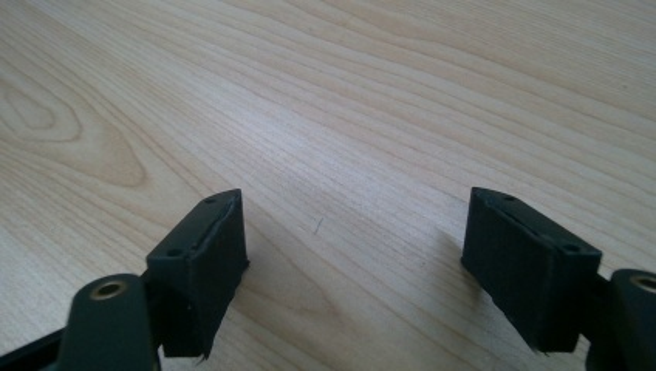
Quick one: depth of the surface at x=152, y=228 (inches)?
4.5 inches or so.
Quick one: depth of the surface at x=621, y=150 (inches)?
5.1 inches or so.
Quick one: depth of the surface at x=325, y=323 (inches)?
3.9 inches or so.
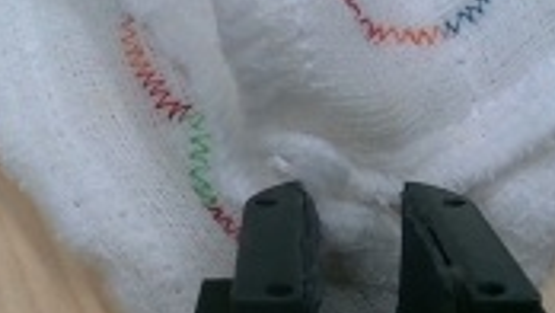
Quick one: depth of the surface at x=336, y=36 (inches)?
3.9 inches or so.
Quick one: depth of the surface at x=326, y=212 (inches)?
3.8 inches or so.
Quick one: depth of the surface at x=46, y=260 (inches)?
4.4 inches or so.
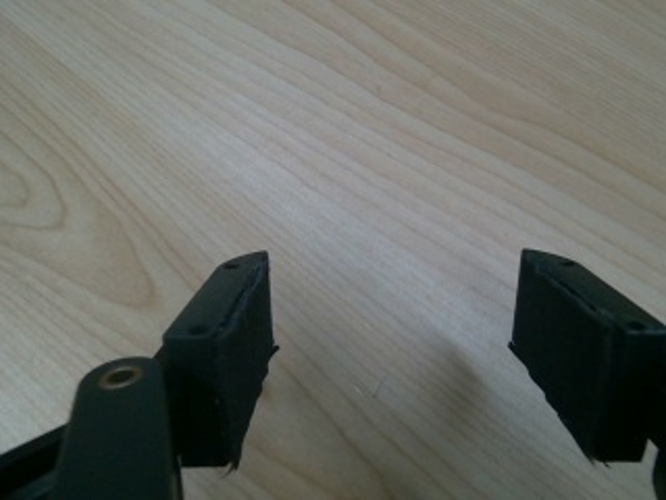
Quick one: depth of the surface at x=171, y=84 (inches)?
6.3 inches or so.
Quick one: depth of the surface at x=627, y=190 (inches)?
5.8 inches or so.
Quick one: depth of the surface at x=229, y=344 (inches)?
2.7 inches or so.
